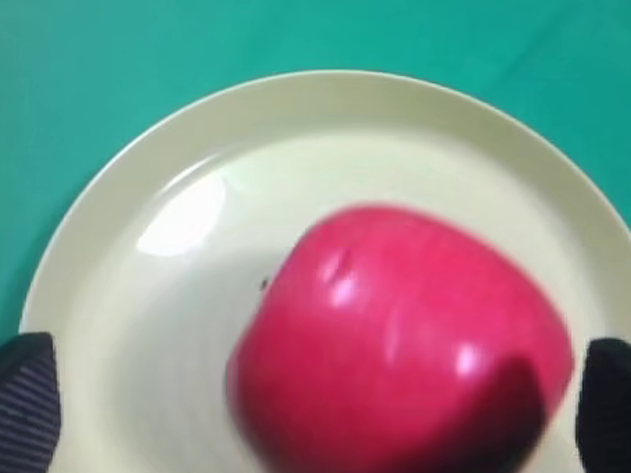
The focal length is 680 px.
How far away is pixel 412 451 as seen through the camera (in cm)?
12.5

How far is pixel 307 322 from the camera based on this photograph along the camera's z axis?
13.2 cm

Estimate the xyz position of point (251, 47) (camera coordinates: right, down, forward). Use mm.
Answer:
(-26, -76, 270)

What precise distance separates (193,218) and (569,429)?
130mm

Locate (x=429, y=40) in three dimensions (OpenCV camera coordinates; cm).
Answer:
(4.6, -8.0, 27.4)

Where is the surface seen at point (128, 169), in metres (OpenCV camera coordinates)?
(-0.060, -0.022, 0.220)

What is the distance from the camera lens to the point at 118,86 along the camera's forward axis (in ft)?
0.849

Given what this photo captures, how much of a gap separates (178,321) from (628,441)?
13.9cm

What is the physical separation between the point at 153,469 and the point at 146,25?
0.564ft

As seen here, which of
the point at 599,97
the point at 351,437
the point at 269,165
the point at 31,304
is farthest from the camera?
the point at 599,97

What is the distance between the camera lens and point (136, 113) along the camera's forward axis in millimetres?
253

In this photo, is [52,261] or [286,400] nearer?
[286,400]

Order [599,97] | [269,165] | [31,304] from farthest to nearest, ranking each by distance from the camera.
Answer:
1. [599,97]
2. [269,165]
3. [31,304]

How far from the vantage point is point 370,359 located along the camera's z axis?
12.6cm

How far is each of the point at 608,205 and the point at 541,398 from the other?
0.354 ft

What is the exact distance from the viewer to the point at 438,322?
0.128 m

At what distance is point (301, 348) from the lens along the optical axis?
131 mm

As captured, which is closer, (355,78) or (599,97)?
(355,78)

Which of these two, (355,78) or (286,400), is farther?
(355,78)

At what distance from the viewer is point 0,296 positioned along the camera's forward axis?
21.8 cm

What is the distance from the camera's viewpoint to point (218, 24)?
0.275m

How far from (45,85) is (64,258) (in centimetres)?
8.8

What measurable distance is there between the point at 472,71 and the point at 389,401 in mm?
178
